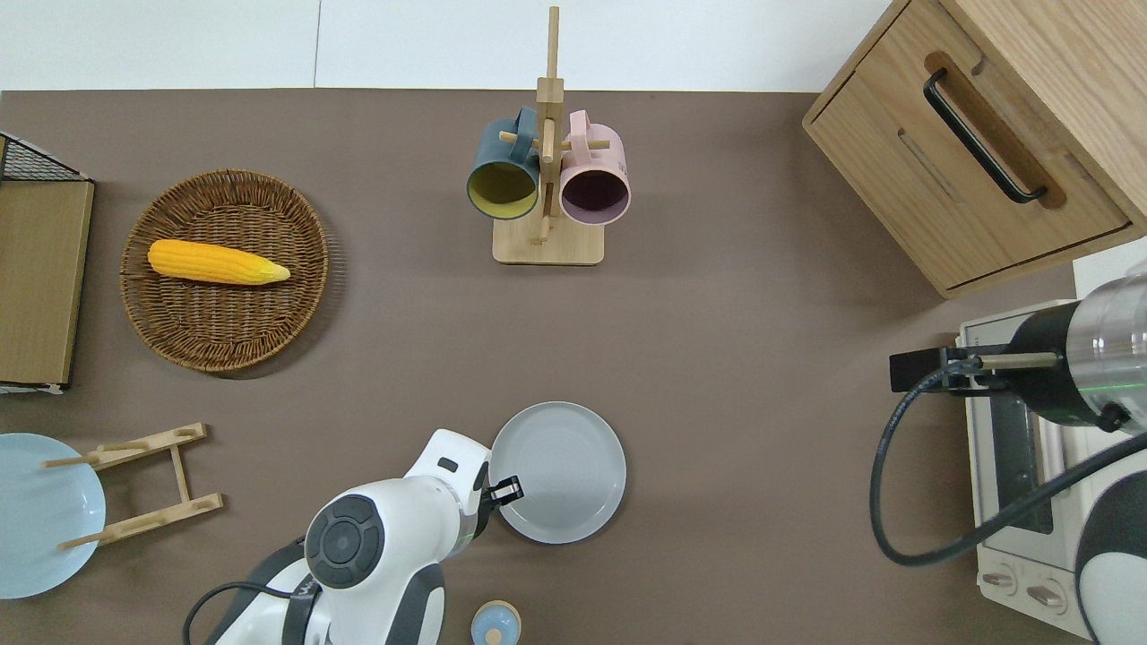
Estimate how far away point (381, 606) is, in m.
0.500
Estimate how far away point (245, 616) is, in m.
0.524
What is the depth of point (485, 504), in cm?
68.8
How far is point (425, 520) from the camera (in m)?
0.539
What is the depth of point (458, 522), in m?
0.602
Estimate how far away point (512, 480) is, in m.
0.739
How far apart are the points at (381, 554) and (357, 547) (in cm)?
1.9
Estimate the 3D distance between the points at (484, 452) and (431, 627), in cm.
16.6
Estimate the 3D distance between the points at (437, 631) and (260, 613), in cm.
15.0
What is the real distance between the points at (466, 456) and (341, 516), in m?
0.159
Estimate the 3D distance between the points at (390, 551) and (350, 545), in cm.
3.1
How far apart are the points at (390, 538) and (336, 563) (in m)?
0.043
